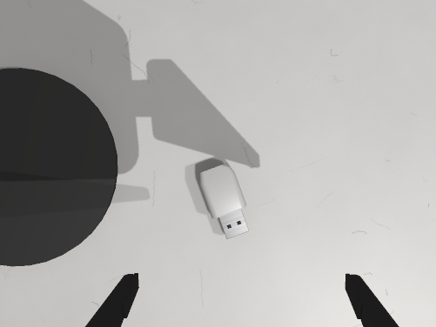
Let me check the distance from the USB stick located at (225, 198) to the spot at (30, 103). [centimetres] Measured in 3D, the distance from the USB stick located at (225, 198) to the spot at (30, 103) is 10.9 centimetres.
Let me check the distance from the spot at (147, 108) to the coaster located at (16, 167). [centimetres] Measured in 3D, the distance from the spot at (147, 108) to the coaster located at (16, 167) is 7.2 centimetres.
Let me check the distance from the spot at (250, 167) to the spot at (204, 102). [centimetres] Measured in 3D, the distance from the spot at (250, 167) to the spot at (204, 102) is 4.1 centimetres.
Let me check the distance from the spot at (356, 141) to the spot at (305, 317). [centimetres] Measured in 3D, the distance from the spot at (356, 141) to the spot at (305, 317) is 9.4 centimetres.
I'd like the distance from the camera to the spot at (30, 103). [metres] From the lens, the spot at (30, 103) is about 0.249 metres away.
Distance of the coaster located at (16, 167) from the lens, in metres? The coaster located at (16, 167) sits 0.249 metres from the camera.
